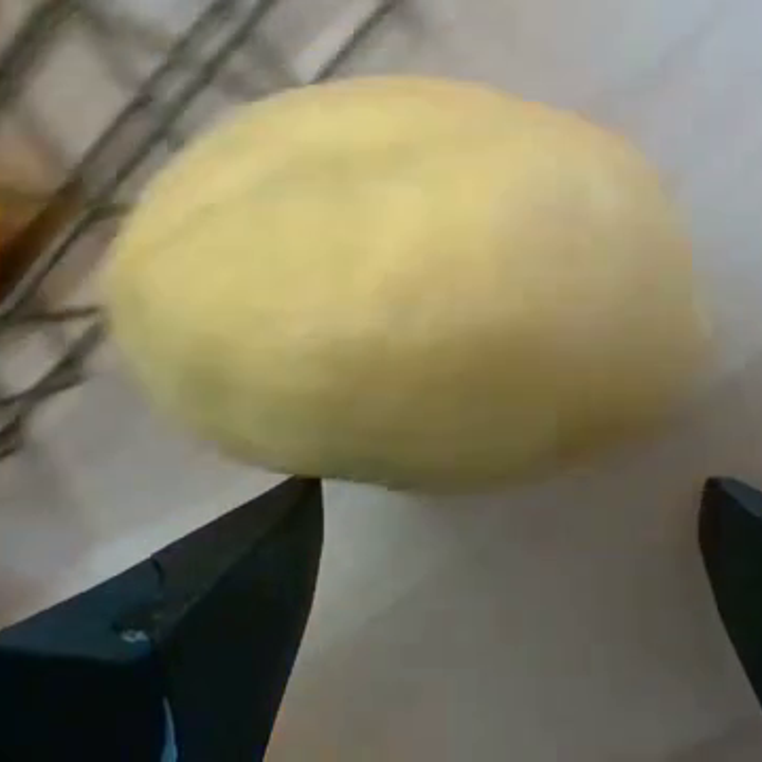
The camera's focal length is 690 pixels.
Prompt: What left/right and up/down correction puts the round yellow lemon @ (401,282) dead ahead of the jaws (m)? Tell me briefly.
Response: Adjust 0.01 m left and 0.04 m up.

